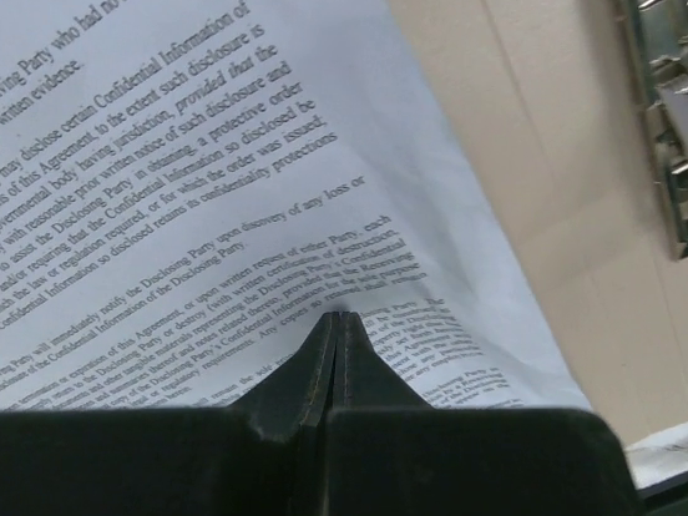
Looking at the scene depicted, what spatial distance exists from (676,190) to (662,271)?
0.107 ft

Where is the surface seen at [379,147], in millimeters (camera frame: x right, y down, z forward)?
(9, -29, 128)

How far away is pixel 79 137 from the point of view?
120 millimetres

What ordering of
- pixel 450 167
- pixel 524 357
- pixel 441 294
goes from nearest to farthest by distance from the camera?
pixel 450 167
pixel 441 294
pixel 524 357

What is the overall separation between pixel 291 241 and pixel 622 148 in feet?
0.320

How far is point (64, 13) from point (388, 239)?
0.094m

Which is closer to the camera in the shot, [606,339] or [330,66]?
[330,66]

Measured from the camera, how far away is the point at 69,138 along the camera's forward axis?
0.392 feet

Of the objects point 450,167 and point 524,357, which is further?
point 524,357

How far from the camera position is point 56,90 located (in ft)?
0.371

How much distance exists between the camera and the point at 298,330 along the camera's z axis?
16.1 centimetres

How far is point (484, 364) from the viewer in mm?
176

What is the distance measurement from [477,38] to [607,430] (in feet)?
0.341

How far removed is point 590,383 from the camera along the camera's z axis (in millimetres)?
194

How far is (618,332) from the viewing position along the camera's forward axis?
177 mm

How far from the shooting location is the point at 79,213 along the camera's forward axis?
131mm

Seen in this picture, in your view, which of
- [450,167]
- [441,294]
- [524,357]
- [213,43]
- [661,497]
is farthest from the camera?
[661,497]

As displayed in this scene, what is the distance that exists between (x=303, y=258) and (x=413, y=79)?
59 mm

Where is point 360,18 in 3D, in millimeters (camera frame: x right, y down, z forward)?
(4, -54, 110)

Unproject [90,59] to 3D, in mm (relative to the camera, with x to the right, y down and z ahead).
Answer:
(-56, -44, 110)

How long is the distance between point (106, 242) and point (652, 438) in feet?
0.808

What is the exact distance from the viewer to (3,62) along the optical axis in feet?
0.355
